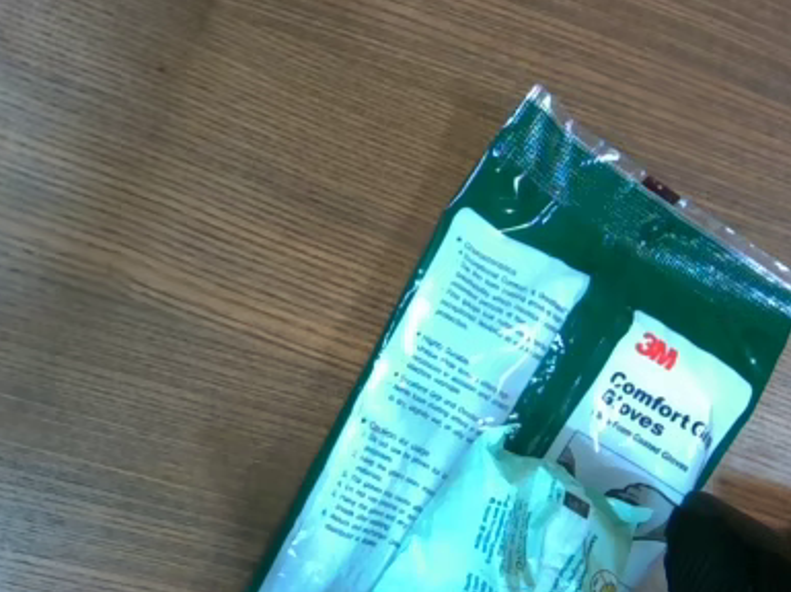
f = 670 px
### In this image, is the packet @ [590, 325] less than 40 cm from the tips of the fingers? Answer yes or no.
Yes

